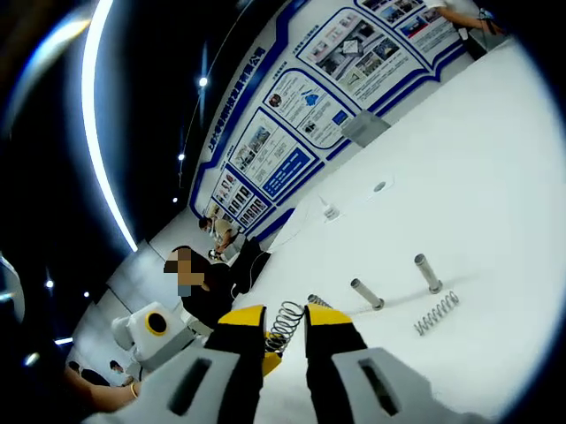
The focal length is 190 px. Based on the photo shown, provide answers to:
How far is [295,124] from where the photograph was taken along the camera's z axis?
211.4cm

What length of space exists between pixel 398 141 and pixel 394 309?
0.615 m

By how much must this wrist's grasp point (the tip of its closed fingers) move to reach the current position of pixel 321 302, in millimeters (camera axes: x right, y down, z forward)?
(45, 57, 114)

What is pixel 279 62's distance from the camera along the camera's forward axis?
161.8cm

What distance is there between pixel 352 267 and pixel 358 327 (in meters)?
0.128

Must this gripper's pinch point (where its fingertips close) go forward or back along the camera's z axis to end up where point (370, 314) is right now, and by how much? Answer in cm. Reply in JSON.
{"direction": "forward", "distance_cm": 7.3}

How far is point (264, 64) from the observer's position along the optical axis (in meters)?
1.686

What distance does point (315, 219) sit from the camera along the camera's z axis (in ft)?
2.337

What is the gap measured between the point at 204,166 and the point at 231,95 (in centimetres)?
160.1

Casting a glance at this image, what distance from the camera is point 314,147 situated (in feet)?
7.354

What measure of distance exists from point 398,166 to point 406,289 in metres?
0.374

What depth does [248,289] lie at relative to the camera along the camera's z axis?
0.711m

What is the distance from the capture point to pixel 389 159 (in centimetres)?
51.7

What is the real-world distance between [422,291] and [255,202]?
331.4 centimetres

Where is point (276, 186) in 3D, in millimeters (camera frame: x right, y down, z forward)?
(-160, -499, 2917)

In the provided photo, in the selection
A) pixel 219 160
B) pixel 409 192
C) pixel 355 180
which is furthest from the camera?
pixel 219 160

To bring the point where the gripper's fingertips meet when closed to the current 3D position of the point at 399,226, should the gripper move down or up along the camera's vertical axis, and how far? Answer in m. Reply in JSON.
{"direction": "up", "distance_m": 0.048}

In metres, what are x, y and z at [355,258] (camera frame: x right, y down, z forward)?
(0.128, 0.074, 0.322)

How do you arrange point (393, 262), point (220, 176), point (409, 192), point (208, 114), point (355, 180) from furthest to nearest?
point (220, 176) > point (208, 114) > point (355, 180) > point (409, 192) > point (393, 262)

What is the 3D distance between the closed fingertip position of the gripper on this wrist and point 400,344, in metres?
0.132

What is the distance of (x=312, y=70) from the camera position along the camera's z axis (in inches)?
61.79

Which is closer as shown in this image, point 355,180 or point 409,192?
point 409,192

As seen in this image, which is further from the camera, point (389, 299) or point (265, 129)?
point (265, 129)

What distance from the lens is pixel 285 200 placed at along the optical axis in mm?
3056

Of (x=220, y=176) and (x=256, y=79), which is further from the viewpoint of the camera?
(x=220, y=176)

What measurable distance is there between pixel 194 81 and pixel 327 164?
7.570 feet

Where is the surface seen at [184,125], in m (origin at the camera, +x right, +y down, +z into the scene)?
(-1.756, -1.593, 2.563)
